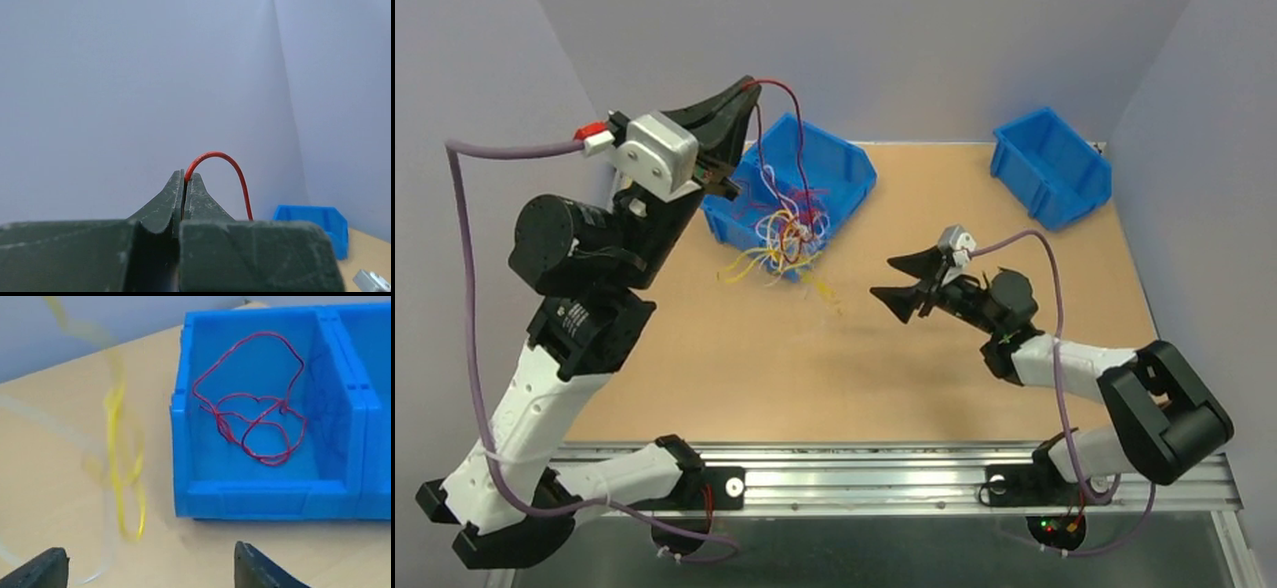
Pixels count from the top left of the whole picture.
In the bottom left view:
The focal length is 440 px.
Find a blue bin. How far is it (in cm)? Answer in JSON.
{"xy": [274, 497], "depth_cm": 36.0}
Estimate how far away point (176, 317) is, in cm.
78.0
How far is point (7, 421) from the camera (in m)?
0.57
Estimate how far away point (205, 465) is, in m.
0.46
